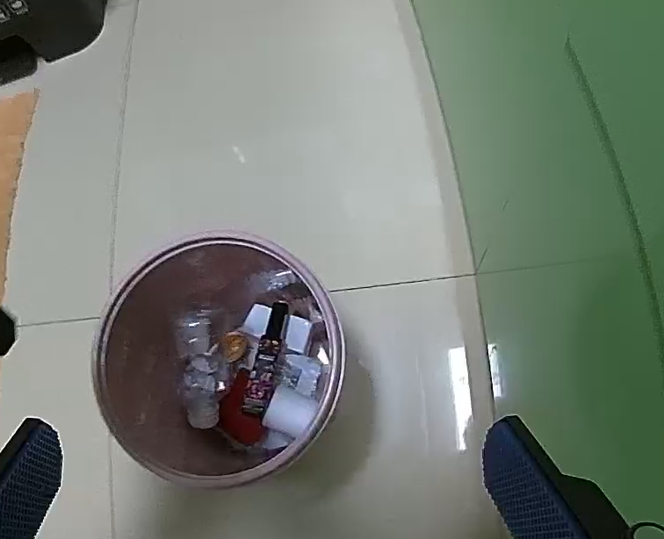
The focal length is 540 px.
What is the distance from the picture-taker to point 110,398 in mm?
421

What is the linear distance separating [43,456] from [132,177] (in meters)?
0.690

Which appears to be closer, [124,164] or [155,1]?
[124,164]

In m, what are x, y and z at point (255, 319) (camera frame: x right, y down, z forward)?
(-0.080, 0.053, 0.561)

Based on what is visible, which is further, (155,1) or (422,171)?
(155,1)

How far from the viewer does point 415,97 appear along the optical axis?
0.714 m

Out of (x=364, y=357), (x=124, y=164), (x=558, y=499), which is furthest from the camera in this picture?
(x=124, y=164)

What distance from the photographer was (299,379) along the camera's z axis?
54.6 centimetres

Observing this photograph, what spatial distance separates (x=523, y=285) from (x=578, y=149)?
16.6cm

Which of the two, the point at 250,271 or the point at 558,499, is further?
the point at 250,271

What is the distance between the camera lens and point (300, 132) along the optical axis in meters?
0.715

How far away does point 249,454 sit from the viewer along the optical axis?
0.525 metres

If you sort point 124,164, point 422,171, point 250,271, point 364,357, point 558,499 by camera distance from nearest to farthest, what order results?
point 558,499 < point 250,271 < point 364,357 < point 422,171 < point 124,164

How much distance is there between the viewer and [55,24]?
766mm

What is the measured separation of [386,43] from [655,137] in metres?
0.651

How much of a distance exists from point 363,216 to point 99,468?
462mm

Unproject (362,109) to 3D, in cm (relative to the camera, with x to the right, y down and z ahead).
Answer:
(4.4, -21.9, 71.7)

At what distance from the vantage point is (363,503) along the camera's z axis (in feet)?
1.840

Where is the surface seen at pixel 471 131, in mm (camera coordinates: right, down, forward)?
(135, -132, 495)

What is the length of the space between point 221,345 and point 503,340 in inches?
11.37

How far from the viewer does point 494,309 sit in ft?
1.721

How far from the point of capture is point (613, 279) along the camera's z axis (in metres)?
0.221

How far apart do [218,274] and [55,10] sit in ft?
2.028
